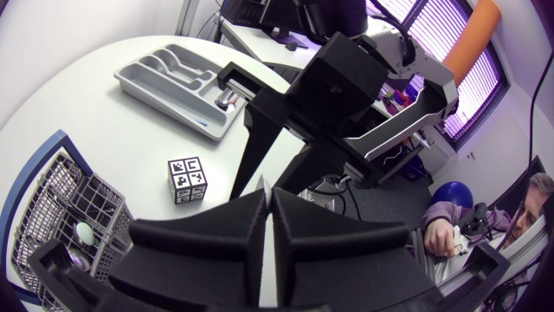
> Estimate how far from the lens the point at (115,40) is.
1.9 ft.
> What is the depth value of the point at (292,178)?
0.4 ft.
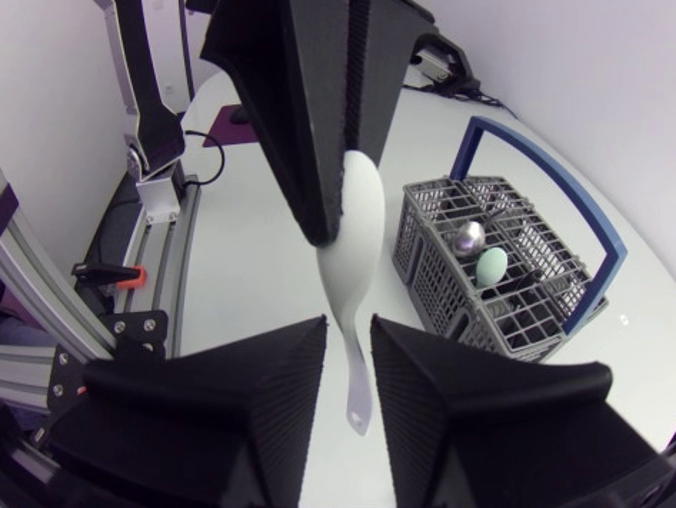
> Estimate how far from the lens the point at (593,314) is.
0.8 ft.
> What is the depth value of the silver spoon seen at (470,233)?
0.9 ft.
